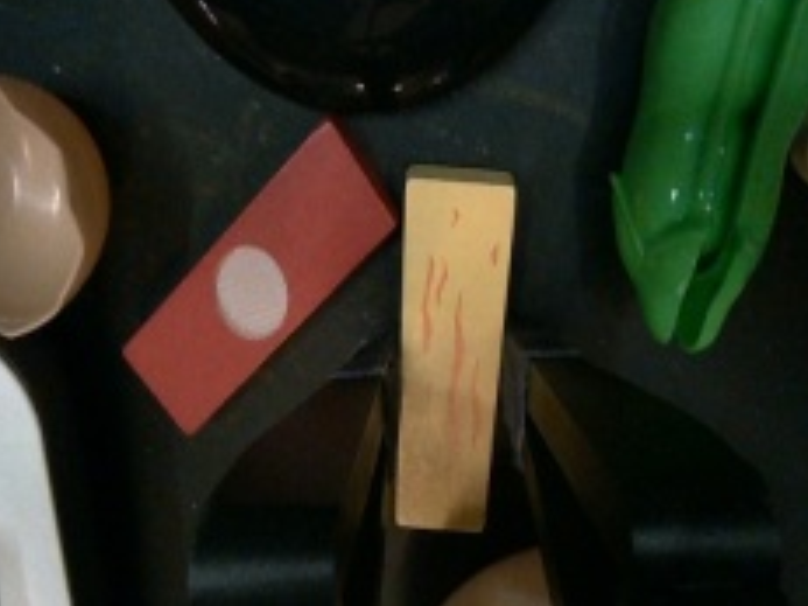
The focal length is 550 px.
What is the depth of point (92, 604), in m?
0.16
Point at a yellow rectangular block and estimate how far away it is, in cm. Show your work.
Pixel: (459, 222)
Endpoints: (402, 346), (500, 351)
Apparent size = sqrt((500 - 402)^2 + (351 - 346)^2) = 98 px
Actual size: about 2.4 cm
Distance from the camera = focal length * actual size / apparent size = 550 * 2.4 / 98 = 13.5 cm
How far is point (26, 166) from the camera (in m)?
0.13
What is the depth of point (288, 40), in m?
0.12
